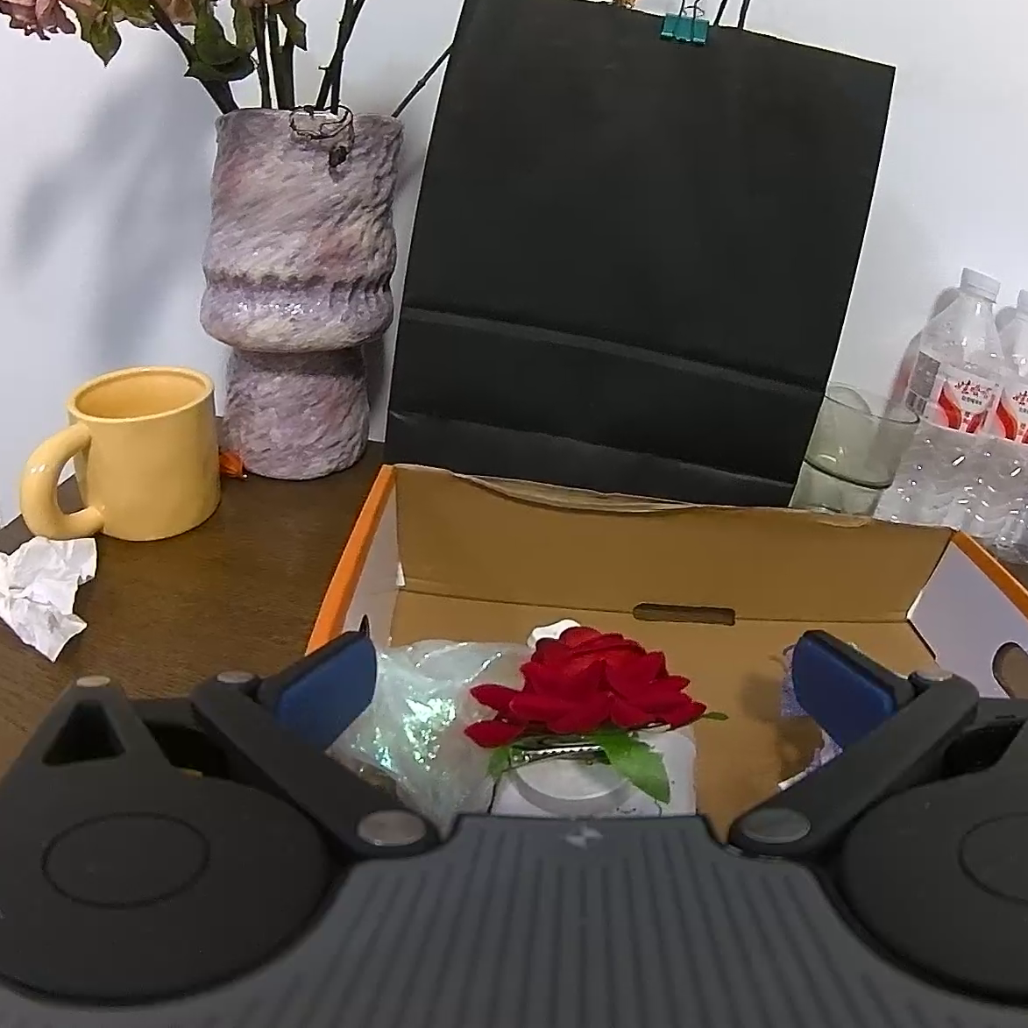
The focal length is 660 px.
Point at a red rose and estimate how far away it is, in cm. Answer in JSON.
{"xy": [586, 677], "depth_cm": 16.4}
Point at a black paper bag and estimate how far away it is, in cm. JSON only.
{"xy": [640, 226], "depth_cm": 34.3}
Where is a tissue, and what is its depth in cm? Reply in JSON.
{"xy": [31, 586], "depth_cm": 23.2}
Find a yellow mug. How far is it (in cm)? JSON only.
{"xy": [143, 436], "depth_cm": 29.2}
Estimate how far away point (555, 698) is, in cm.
16.2
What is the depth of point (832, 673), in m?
0.118
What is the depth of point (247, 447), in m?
0.399
